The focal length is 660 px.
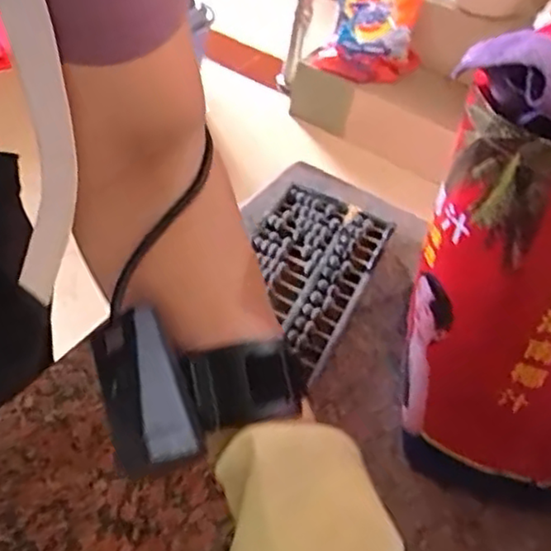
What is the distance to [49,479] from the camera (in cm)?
52.0

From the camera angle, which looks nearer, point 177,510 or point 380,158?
point 177,510

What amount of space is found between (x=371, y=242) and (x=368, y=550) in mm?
488

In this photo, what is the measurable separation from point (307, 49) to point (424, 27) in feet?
1.095

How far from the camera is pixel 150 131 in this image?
0.991 ft

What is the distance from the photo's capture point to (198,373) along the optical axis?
11.47 inches

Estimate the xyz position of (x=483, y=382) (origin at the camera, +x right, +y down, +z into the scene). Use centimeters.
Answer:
(14.6, 7.6, 48.8)

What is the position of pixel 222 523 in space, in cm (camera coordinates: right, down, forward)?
(-4.2, 18.9, 51.2)

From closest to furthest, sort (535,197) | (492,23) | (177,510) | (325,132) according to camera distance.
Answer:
1. (535,197)
2. (177,510)
3. (492,23)
4. (325,132)

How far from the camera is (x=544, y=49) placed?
0.324m

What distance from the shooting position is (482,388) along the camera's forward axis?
490 millimetres

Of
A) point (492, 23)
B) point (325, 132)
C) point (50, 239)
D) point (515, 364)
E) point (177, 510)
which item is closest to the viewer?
point (50, 239)

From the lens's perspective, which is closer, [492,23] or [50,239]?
[50,239]

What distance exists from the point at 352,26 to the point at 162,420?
5.852 feet

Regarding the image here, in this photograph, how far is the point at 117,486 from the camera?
0.518 meters

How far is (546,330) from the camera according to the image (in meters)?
0.436

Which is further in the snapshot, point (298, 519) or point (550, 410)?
point (550, 410)

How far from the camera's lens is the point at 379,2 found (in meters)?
1.816

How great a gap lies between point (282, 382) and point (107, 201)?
0.117m

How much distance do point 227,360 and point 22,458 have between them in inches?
12.63

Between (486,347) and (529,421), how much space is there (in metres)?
0.069

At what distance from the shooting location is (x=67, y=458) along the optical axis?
534 mm

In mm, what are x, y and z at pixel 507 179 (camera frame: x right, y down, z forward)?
(130, -54, 385)
